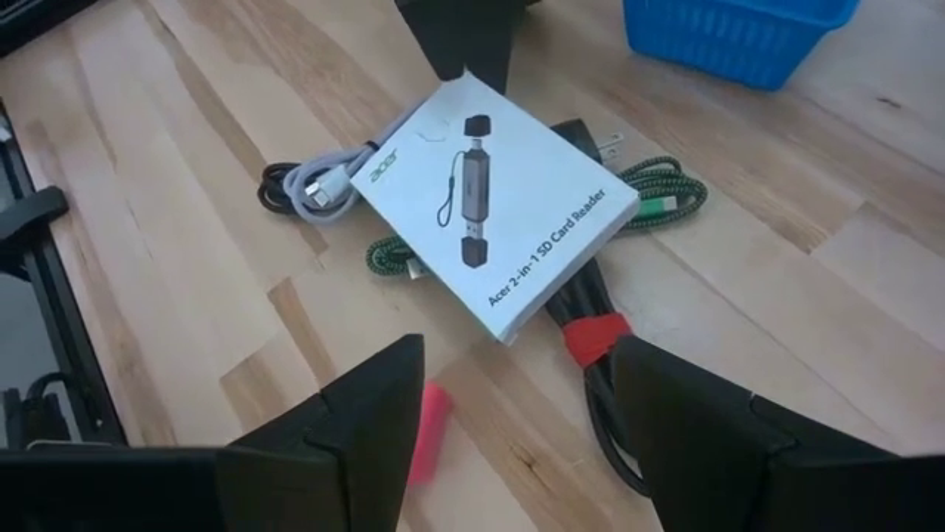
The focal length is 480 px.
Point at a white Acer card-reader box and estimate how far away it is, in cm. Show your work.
Pixel: (495, 207)
Opposite edges: (424, 262), (554, 133)
Apparent size = sqrt((554 - 424)^2 + (262 - 133)^2) = 183 px
Physical size: about 8.3 cm
Depth = focal length * physical size / apparent size = 480 * 8.3 / 183 = 21.8 cm
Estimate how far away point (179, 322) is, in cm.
27.3
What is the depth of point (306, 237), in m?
0.283
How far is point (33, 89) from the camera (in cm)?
39.3
